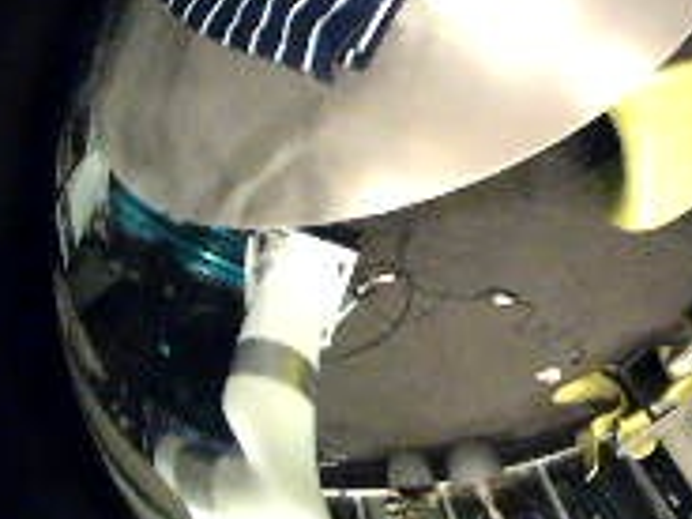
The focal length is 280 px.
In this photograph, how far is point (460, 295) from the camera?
132.1cm

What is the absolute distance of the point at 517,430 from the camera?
2373 mm

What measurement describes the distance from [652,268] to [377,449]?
2.834 meters

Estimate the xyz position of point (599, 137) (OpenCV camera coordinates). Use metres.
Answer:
(0.891, -0.499, 0.721)

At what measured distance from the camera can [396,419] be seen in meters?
2.193

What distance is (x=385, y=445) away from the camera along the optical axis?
2.554m

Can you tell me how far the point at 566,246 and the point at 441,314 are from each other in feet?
2.357

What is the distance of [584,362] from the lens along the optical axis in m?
1.619

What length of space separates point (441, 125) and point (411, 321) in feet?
4.418

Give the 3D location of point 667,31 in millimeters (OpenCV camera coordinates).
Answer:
(248, -234, 93)

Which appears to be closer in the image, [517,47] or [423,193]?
[517,47]

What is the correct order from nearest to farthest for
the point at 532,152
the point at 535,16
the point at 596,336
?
the point at 535,16 < the point at 532,152 < the point at 596,336

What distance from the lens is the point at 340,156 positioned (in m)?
0.257

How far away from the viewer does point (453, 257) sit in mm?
1200

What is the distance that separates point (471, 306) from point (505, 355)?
55.1 centimetres

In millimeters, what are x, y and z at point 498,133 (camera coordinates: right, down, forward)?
(118, -112, 211)

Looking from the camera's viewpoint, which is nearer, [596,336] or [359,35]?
[359,35]

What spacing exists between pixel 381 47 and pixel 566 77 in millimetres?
159

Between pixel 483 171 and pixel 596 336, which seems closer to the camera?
pixel 483 171

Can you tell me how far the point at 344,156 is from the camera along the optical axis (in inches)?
10.10

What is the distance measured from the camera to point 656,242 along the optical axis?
88.9 cm

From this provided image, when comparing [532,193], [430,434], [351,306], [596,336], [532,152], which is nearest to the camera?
[532,152]

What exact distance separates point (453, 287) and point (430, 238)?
0.297 meters
